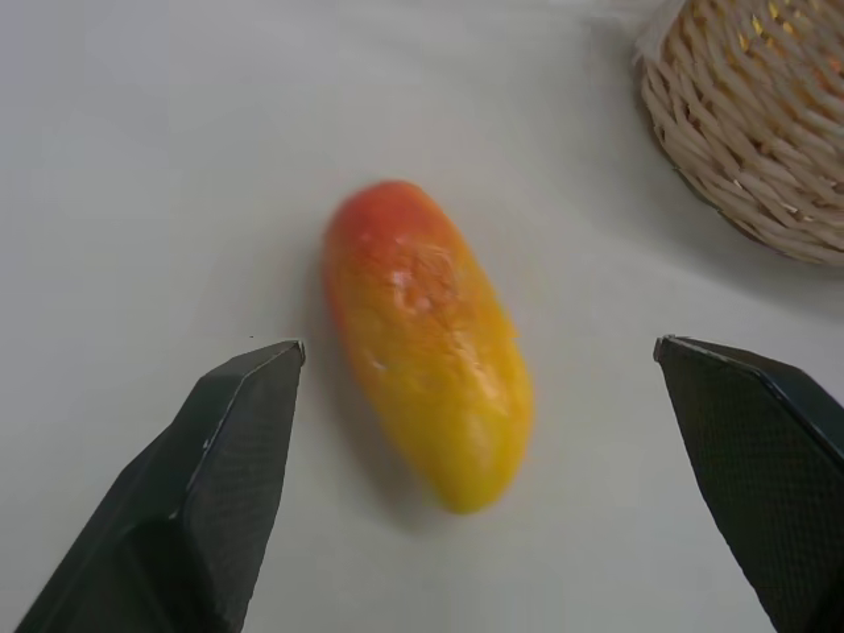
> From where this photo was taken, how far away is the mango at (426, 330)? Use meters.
I'd estimate 0.163 m.
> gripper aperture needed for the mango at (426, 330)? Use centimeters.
It measures about 5.5 cm.
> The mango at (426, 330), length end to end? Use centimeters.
It comes to about 11.3 cm.
